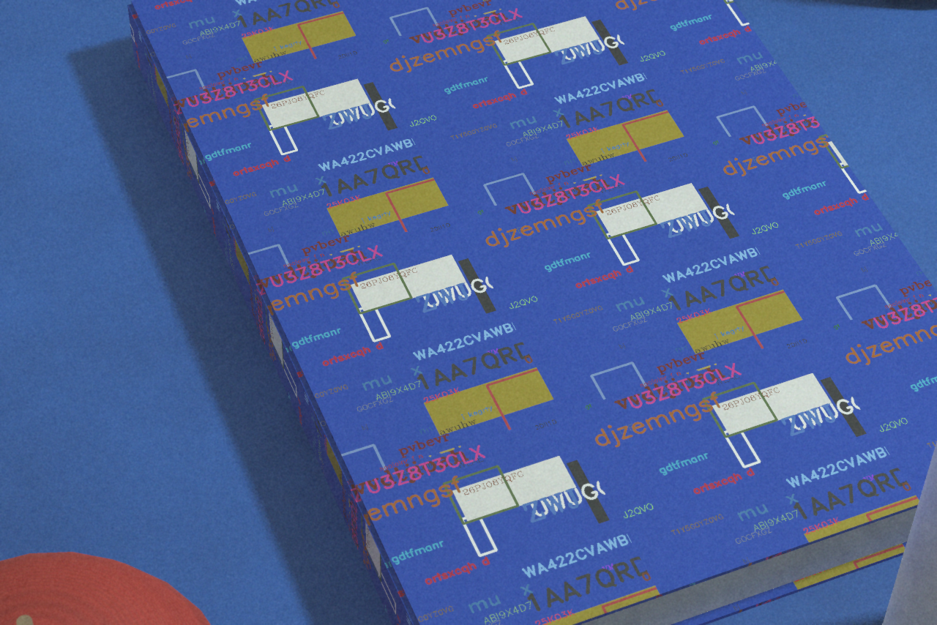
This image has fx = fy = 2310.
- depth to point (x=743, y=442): 45.6 centimeters
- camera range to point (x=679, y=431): 45.7 centimeters
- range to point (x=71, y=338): 49.2 centimeters
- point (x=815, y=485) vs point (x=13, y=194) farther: point (x=13, y=194)
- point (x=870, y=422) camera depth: 46.0 centimeters
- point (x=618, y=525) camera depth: 44.3 centimeters
